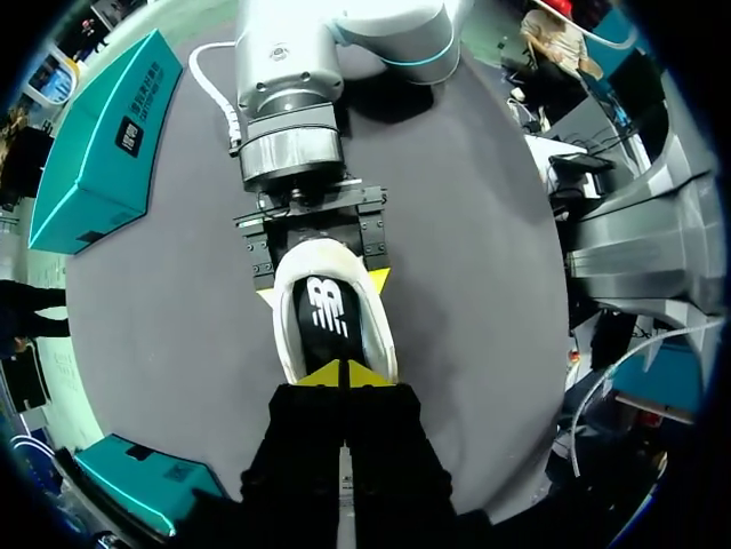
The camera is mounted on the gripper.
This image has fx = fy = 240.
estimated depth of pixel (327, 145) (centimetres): 12.1
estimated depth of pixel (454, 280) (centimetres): 26.4
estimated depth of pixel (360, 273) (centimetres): 17.0
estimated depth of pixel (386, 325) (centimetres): 17.2
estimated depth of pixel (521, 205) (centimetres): 27.5
